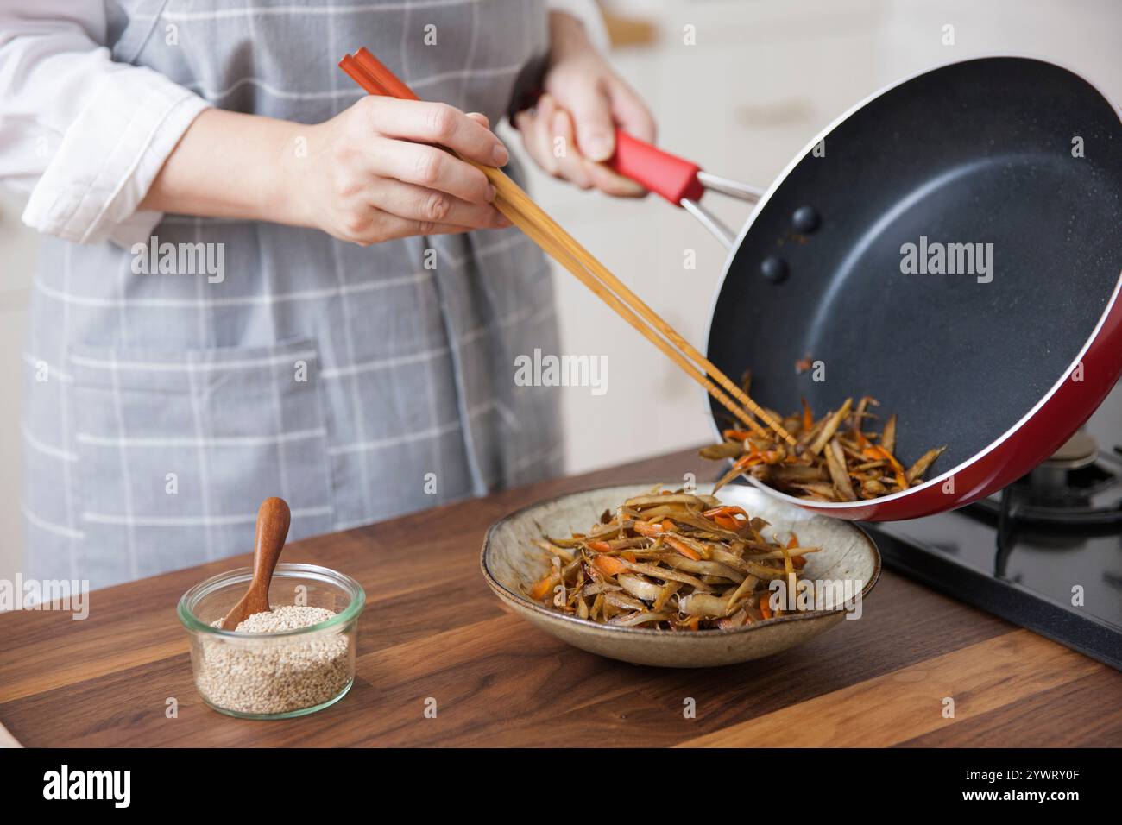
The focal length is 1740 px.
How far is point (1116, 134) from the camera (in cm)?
89.6
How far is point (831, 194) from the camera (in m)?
1.020
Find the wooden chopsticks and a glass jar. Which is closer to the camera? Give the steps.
Wooden chopsticks: at (582, 263), depth ≈ 94.5 cm
Glass jar: at (280, 653), depth ≈ 81.8 cm
Depths: 81.8 < 94.5
Closer to the camera: glass jar
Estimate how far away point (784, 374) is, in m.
1.029
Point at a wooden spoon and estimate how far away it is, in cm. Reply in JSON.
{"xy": [262, 560], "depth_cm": 87.8}
